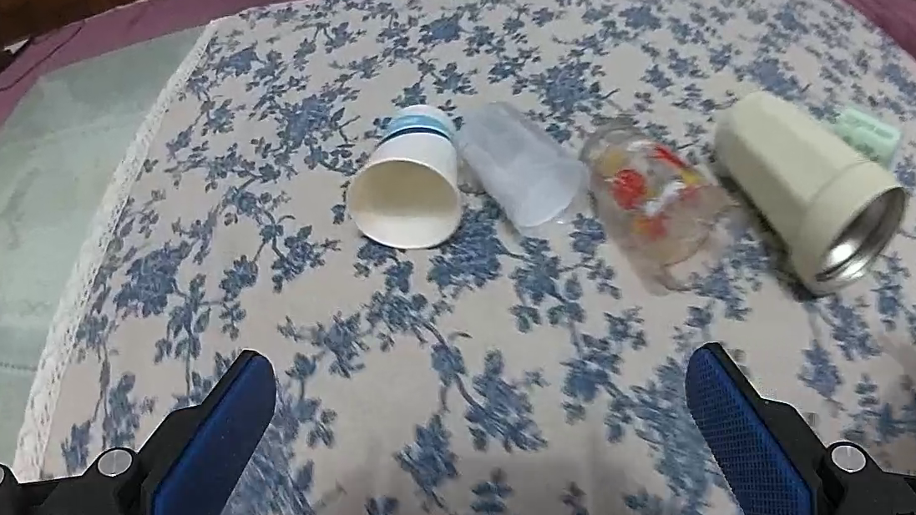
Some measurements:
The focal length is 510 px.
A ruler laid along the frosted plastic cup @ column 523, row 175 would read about 9.6 centimetres.
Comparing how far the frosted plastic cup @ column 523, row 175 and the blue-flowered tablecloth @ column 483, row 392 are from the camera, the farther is the frosted plastic cup.
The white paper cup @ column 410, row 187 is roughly 6.5 centimetres across.
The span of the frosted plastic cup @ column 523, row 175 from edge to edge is 5.5 centimetres.
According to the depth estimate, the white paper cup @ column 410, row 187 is 30.5 centimetres from the camera.
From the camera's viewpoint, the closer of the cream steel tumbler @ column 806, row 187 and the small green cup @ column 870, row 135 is the cream steel tumbler.
